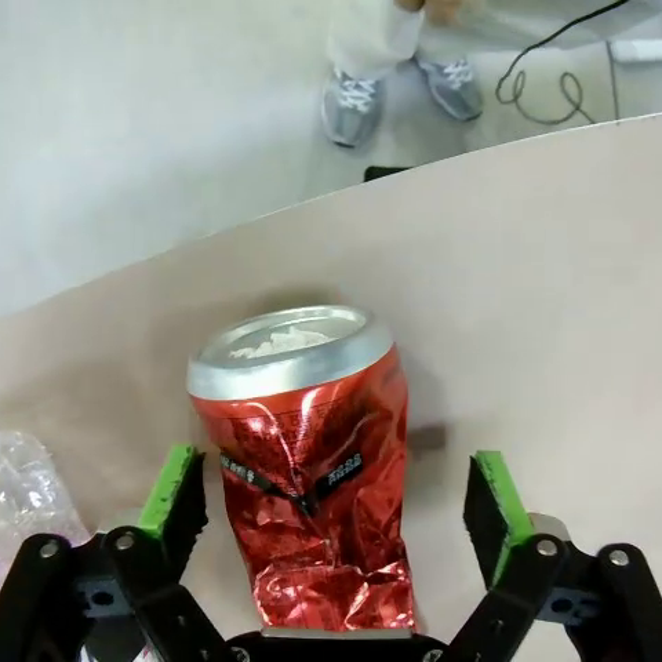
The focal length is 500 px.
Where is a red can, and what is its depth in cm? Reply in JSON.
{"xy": [302, 413], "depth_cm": 10.5}
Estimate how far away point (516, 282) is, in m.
0.147
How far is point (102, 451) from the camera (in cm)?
15.3
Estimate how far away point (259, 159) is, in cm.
78.4
